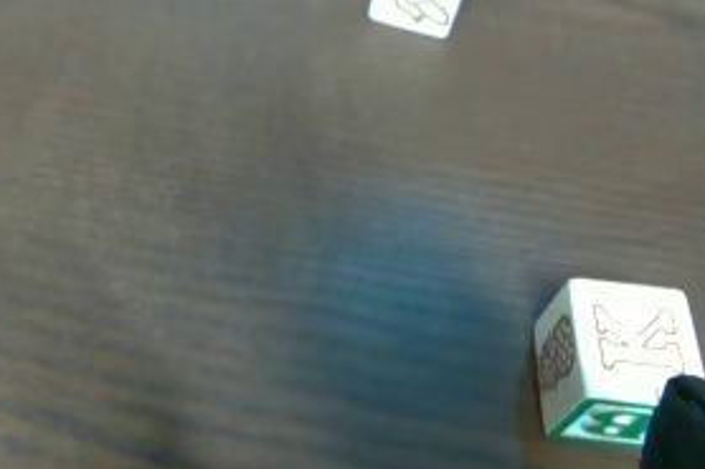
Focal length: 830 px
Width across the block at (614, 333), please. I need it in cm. 4cm
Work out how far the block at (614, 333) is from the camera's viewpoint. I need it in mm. 196mm
